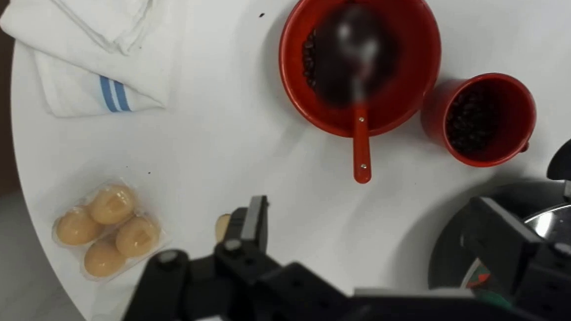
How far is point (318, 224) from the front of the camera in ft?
1.51

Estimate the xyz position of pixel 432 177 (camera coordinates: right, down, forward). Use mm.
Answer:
(182, 21, 441)

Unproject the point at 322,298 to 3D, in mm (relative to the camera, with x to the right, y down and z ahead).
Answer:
(9, 33, 85)

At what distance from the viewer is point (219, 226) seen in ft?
1.52

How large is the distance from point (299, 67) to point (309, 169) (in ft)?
0.40

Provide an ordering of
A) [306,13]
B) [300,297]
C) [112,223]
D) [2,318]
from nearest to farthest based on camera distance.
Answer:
[300,297] < [306,13] < [112,223] < [2,318]

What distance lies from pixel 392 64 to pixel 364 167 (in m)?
0.13

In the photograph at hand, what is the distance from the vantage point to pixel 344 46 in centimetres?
40.5

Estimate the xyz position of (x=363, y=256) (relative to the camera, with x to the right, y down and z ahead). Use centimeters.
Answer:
(10.2, 12.4, 46.6)

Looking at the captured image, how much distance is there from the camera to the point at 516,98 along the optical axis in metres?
0.35

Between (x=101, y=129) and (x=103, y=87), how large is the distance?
0.05m

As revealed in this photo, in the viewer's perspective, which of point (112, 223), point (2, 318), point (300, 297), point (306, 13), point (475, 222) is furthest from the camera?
point (2, 318)

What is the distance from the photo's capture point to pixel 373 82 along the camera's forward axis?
0.41 m

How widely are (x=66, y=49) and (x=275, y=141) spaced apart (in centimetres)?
25.6

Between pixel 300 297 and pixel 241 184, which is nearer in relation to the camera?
pixel 300 297

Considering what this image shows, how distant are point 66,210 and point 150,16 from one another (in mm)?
265

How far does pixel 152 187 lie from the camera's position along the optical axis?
460mm

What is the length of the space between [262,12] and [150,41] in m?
0.13

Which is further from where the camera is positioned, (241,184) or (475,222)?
(241,184)

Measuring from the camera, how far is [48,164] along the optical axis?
0.46m

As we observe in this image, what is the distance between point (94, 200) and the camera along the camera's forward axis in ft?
1.36

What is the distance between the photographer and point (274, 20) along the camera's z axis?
416 mm
